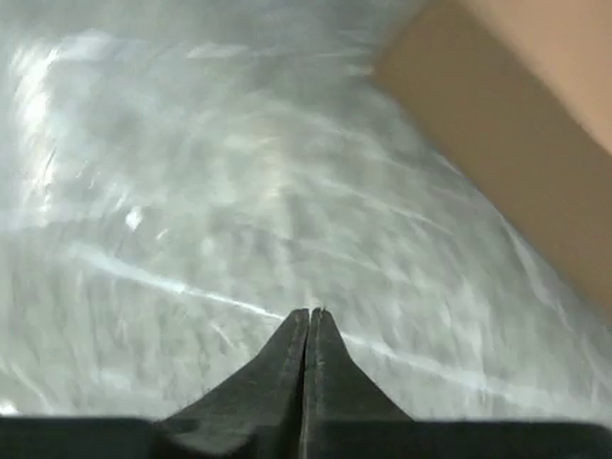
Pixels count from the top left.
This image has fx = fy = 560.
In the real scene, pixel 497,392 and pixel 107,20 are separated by 29 centimetres, point to point.
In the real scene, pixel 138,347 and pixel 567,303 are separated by 24 centimetres, point to point.
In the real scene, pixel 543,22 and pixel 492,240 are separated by 13 centimetres, point to point.
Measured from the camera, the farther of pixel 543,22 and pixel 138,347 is pixel 138,347.
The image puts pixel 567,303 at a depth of 31 centimetres.
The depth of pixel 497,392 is 30 centimetres.
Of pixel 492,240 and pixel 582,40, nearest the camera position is pixel 582,40.
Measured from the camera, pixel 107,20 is 29 centimetres away.
